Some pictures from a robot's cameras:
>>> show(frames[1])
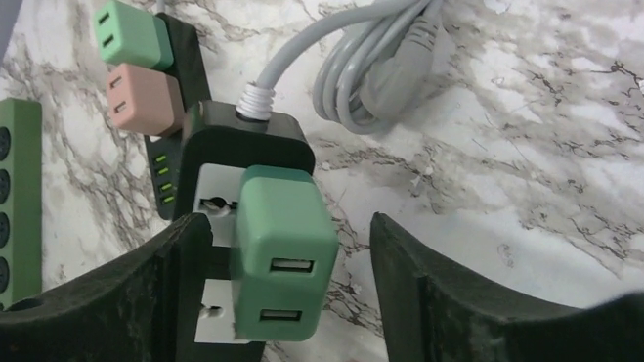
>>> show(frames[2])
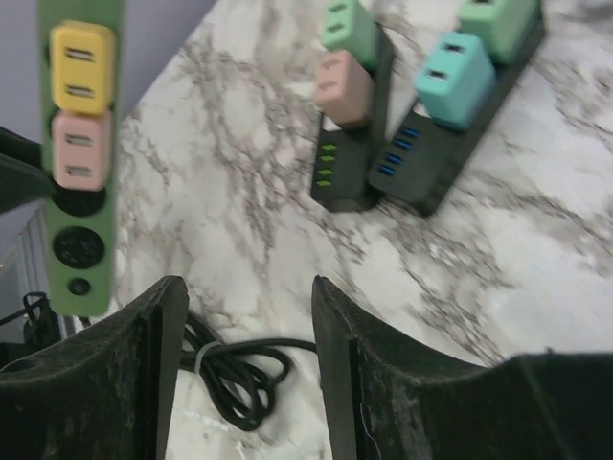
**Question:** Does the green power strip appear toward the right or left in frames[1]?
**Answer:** left

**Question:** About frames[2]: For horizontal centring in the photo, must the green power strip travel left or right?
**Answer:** right

